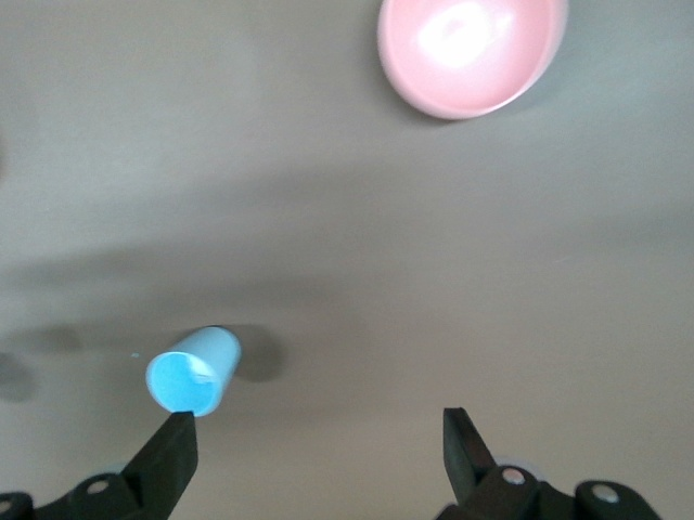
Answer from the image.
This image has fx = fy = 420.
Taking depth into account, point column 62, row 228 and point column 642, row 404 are 0.671 m apart.
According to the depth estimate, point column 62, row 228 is 0.470 m from the camera.
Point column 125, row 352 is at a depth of 0.511 m.
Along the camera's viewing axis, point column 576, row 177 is 0.390 m out.
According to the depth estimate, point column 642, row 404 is 0.451 m from the camera.
